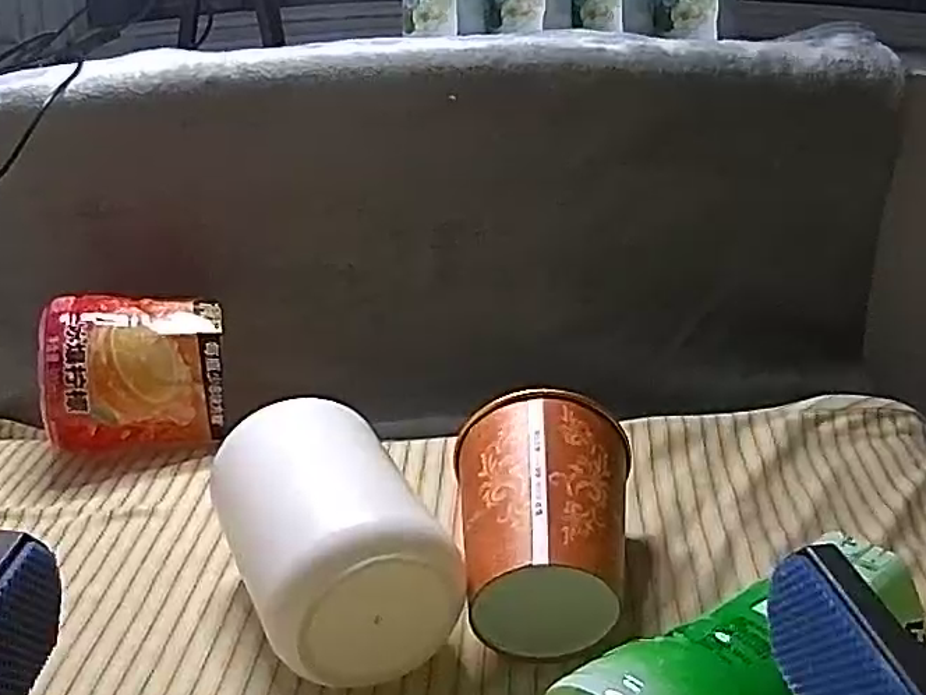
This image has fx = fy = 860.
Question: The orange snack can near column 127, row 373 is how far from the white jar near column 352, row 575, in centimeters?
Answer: 20.9 centimeters

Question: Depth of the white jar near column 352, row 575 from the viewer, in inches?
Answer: 10.1 inches

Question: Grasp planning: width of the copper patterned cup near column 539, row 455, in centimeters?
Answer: 5.7 centimeters

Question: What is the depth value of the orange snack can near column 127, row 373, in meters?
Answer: 0.417 meters

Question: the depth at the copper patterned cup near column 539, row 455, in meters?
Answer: 0.304 meters

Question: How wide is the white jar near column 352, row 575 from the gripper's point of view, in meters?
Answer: 0.064 meters

